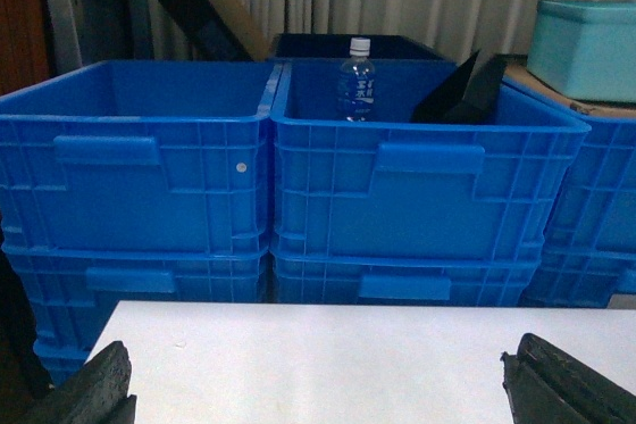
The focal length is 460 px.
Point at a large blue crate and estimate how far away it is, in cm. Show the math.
Pixel: (342, 281)
Edge pixels: (275, 276), (522, 289)
Size in the image = √((522 - 275)² + (289 - 276)²) = 247 px
Physical size ≈ 29.3 cm
Distance from the camera = focal length · physical size / size in the image = 460 · 29.3 / 247 = 54.6 cm
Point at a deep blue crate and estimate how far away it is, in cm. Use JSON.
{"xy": [74, 290], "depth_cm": 55.2}
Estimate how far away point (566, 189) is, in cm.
51.7
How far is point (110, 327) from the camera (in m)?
0.494
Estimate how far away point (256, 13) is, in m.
1.787
